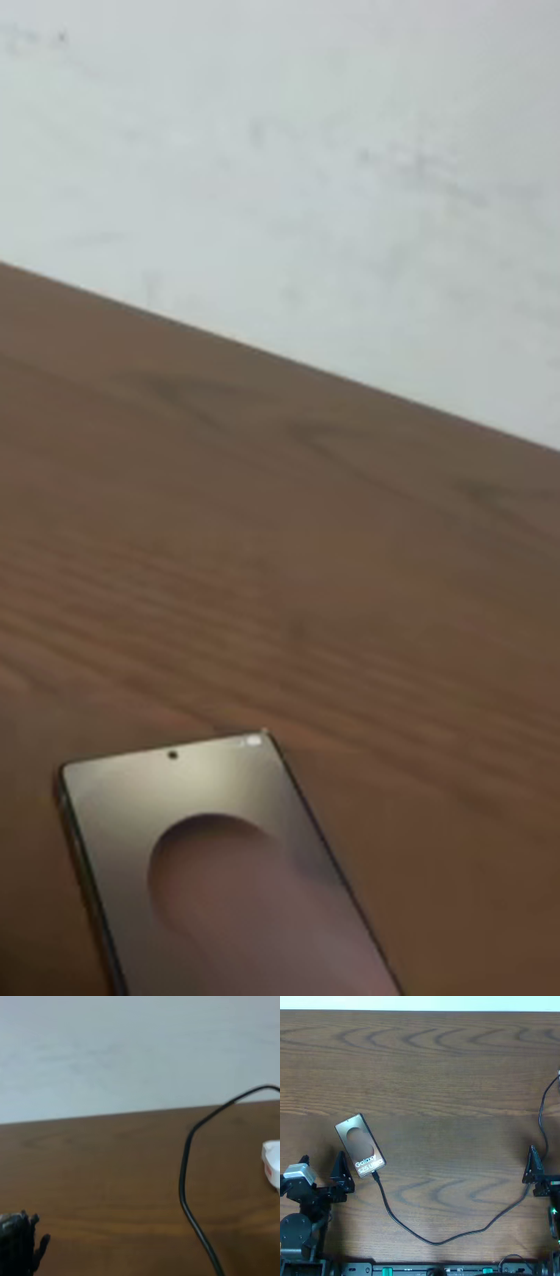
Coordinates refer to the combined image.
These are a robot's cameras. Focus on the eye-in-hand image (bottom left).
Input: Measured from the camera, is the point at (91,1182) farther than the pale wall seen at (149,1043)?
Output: no
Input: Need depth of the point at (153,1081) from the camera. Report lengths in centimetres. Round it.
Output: 59 centimetres
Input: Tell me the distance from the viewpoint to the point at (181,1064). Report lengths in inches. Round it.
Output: 22 inches
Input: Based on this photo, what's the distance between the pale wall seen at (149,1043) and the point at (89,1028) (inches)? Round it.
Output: 5 inches
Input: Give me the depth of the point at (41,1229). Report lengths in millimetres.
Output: 356 millimetres
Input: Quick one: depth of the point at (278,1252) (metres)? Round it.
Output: 0.26 metres
